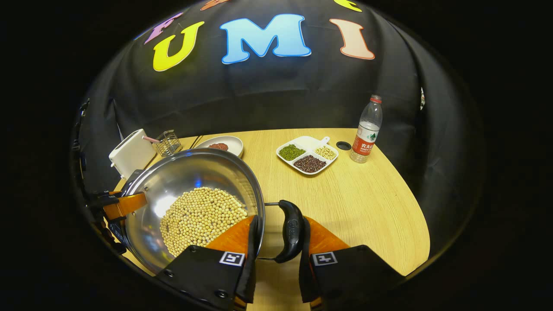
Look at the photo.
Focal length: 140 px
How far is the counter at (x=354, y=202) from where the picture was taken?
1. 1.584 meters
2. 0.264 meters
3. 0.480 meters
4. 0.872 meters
2
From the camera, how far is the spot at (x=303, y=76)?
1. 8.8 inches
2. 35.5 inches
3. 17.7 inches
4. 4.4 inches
3
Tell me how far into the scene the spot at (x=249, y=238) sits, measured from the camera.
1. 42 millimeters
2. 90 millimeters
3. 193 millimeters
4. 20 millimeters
2
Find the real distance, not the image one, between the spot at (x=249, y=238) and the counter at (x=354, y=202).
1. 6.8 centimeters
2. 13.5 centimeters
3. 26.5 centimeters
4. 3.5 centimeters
3
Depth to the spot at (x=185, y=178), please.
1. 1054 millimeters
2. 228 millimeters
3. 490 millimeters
2
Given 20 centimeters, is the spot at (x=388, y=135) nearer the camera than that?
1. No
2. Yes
1
